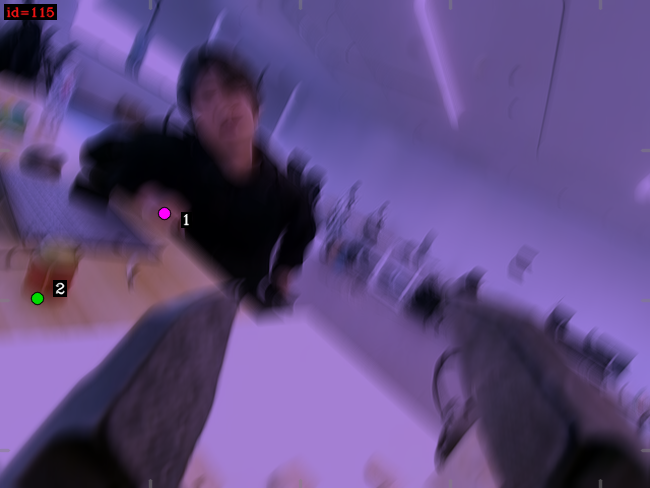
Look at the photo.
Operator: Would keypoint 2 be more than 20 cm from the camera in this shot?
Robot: yep
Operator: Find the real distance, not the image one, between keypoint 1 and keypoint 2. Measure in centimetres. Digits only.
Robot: 43.8
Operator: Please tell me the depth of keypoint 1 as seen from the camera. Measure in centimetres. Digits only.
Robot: 82.2
